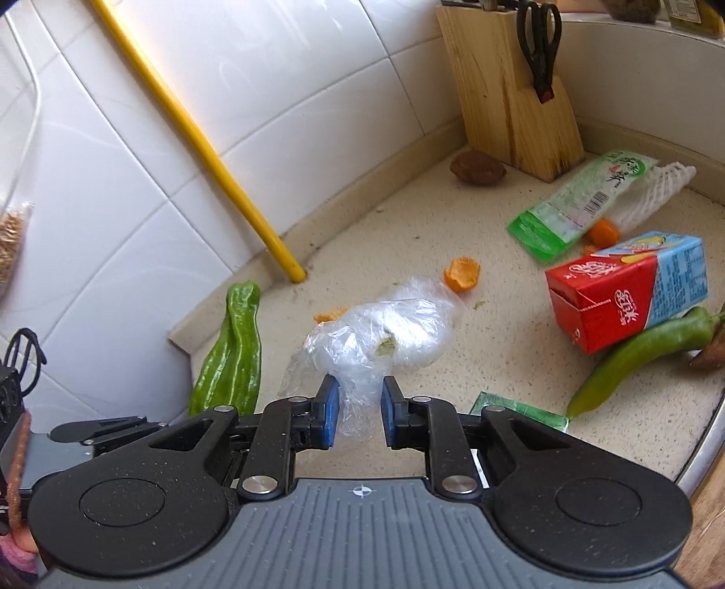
depth of the spot at (381,332) -> ~5.8 inches
Which of the spot at (525,264) and the spot at (164,326) is at the greater distance from the camera? -> The spot at (164,326)
Is the separation between the spot at (195,127) and the camera under 23 inches? True or false? -> True
I need the depth offset of the spot at (75,306) relative to the spot at (281,578), please. -> ~11.0 inches
